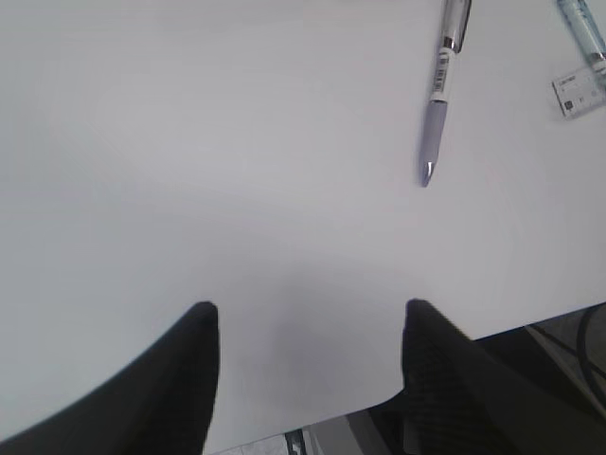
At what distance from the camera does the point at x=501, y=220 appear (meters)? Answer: ~0.302 meters
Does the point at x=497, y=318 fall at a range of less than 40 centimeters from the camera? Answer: yes
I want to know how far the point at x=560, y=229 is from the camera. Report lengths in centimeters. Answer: ~30.8 centimeters
